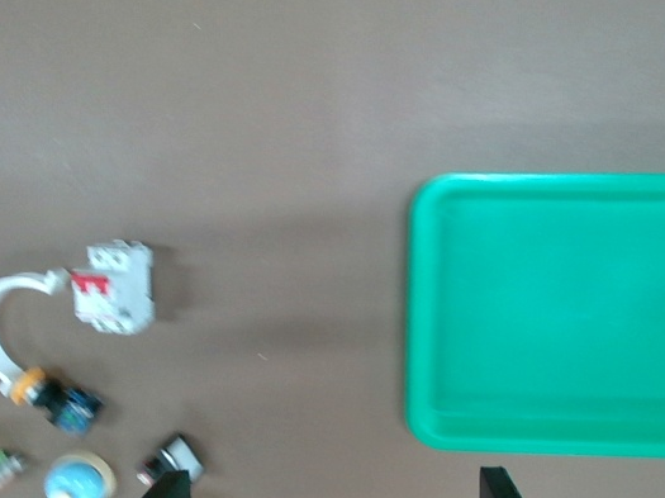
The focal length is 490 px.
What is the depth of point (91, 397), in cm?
51.9
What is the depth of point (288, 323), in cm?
48.8
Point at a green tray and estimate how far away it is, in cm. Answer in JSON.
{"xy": [588, 309], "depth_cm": 46.2}
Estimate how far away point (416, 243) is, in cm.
44.2
